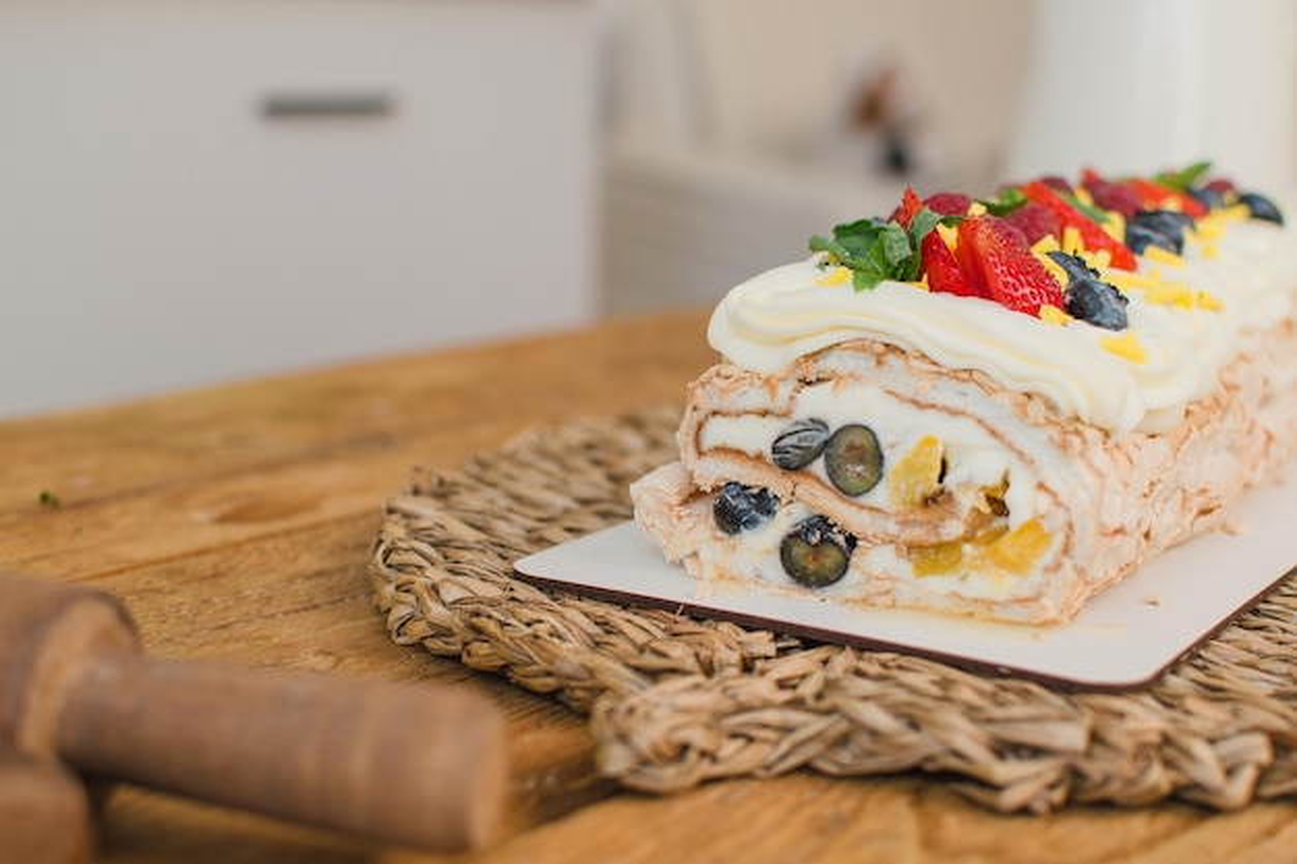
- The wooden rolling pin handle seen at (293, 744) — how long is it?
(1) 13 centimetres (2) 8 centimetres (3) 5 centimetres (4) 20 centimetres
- (2) 8 centimetres
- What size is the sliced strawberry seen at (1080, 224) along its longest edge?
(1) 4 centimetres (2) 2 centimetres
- (1) 4 centimetres
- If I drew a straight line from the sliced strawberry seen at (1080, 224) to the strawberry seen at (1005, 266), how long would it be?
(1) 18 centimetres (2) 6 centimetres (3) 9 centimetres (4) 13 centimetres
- (3) 9 centimetres
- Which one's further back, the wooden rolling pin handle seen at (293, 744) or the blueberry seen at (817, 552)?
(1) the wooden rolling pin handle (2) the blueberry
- (2) the blueberry
